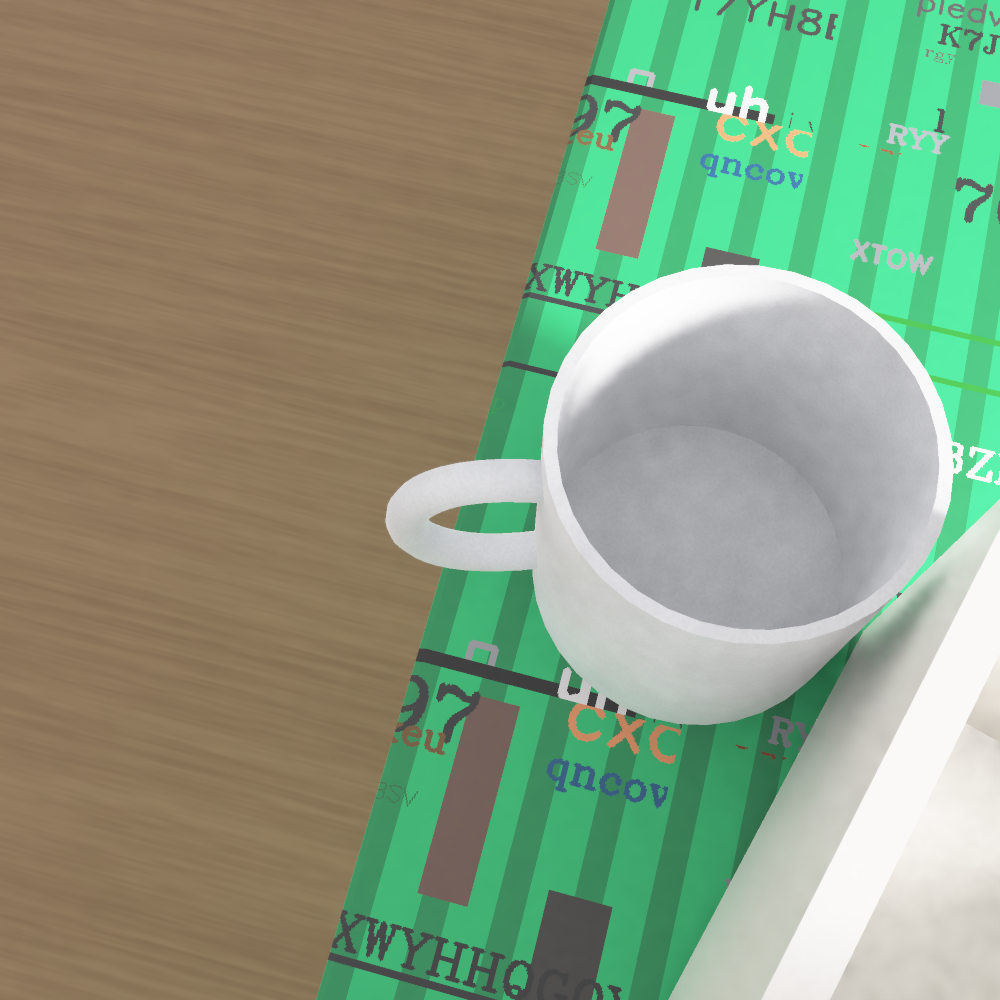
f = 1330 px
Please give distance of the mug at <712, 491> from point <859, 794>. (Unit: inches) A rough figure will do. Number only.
6
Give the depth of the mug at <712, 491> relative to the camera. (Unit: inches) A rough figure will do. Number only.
15
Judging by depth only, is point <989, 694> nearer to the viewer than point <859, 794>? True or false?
False.
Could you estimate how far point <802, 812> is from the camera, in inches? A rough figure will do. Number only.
11
